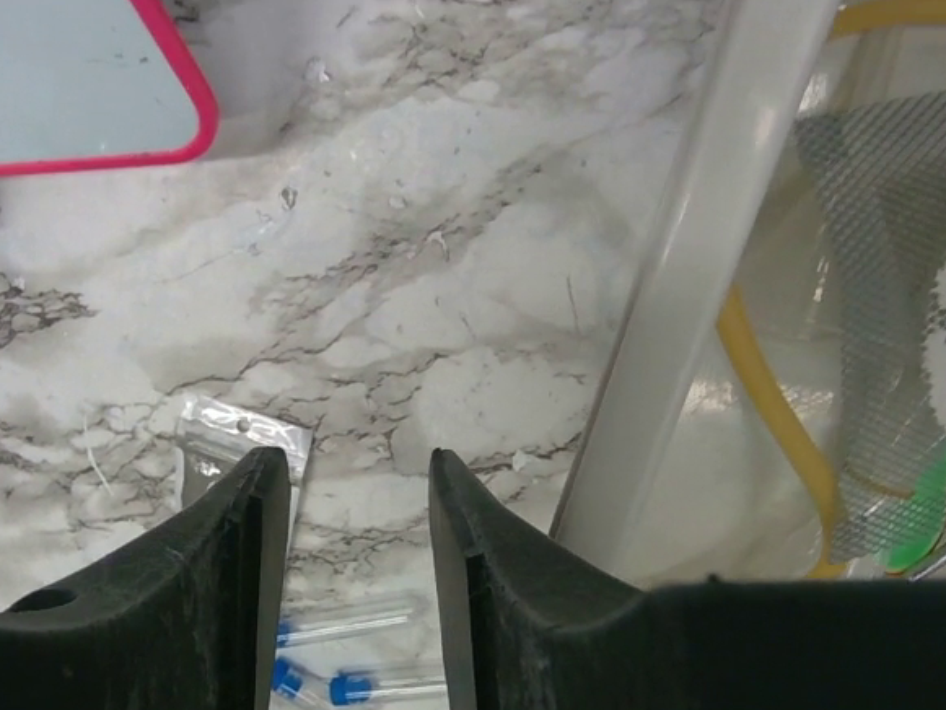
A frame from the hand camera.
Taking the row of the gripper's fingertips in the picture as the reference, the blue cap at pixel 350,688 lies below it.
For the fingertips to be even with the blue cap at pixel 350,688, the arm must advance 1.6 cm.
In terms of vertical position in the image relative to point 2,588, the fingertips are further up.
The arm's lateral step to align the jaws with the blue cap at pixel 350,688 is 0.9 cm left.
